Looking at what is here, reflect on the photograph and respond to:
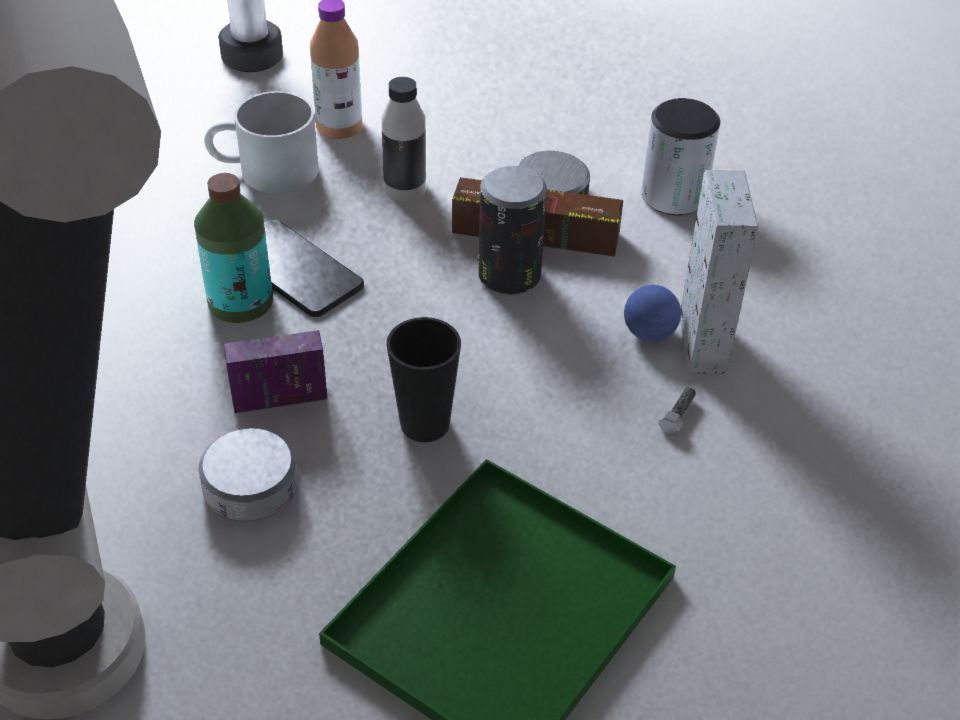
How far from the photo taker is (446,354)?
3.991ft

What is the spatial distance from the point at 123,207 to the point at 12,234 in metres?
0.736

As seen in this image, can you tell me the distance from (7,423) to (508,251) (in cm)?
60.8

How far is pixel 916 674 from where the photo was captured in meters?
1.075

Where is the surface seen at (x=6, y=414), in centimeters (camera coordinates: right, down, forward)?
(-30.0, 3.4, 84.4)

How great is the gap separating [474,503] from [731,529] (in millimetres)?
228

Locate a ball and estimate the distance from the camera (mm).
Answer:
(652, 313), 1300 mm

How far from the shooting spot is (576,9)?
178.7 centimetres

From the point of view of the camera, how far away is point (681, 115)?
1.428m

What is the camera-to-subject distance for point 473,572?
44.62 inches

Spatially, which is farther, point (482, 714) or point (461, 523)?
point (461, 523)

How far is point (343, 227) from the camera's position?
1457mm

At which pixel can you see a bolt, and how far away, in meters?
[675, 415], 1.244 meters

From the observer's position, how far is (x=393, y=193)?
1.488 m

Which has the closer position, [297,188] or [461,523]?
[461,523]

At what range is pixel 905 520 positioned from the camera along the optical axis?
3.890 feet

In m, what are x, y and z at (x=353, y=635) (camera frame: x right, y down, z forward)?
(-0.103, 0.224, 1.087)

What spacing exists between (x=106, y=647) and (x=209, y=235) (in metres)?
0.417

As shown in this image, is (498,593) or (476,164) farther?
(476,164)
